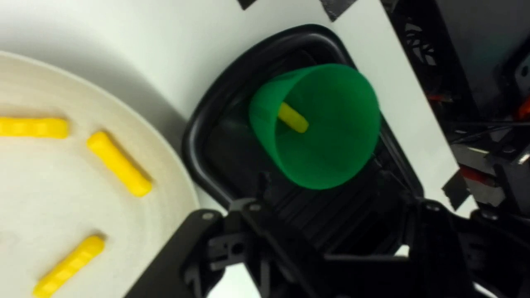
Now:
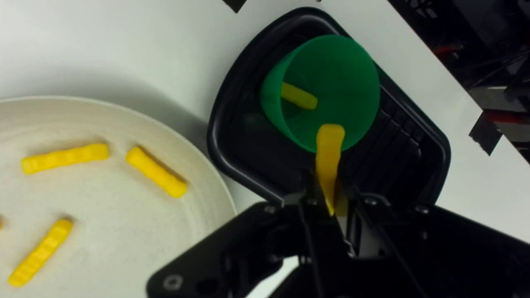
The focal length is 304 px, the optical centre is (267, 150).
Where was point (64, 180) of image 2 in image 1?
[6, 152]
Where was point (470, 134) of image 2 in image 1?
[443, 188]
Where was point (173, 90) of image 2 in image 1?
[158, 78]
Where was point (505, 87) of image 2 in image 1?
[486, 152]
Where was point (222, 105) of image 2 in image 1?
[208, 108]
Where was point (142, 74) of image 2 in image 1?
[127, 53]
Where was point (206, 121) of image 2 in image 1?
[186, 120]
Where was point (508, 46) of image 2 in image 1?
[495, 112]
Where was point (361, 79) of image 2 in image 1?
[359, 116]
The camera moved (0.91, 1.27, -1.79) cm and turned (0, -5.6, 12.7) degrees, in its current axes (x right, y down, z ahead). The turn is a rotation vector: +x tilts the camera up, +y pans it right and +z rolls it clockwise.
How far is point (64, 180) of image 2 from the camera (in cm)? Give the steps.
Match in image 1: (6, 152)
Lens distortion: small
Corrected for the turn = (6, 152) rotated by (0, 5.6, -12.7) degrees = (60, 202)
Shift in y = 202 − 180 = 22 px
Pixels from centre = 202 − 150 = 52 px
Depth = (focal length × move down − pixels from centre × move ahead) ÷ shift = (304 × 1.27 − 52 × (-1.79)) ÷ 22 = (386.08 − (-93.08)) ÷ 22 = 479.16 ÷ 22 = 21.8 cm
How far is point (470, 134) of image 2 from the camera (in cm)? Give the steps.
Match in image 1: (443, 188)
Lens distortion: small
Corrected for the turn = (443, 188) rotated by (0, 5.6, -12.7) degrees = (489, 145)
Shift in x = 489 − 470 = 19 px
Pixels from centre = 489 − 267 = 222 px
Depth = (focal length × move right − pixels from centre × move ahead) ÷ shift = (304 × 0.91 − 222 × (-1.79)) ÷ 19 = (276.64 − (-397.38)) ÷ 19 = 674.02 ÷ 19 = 35.5 cm
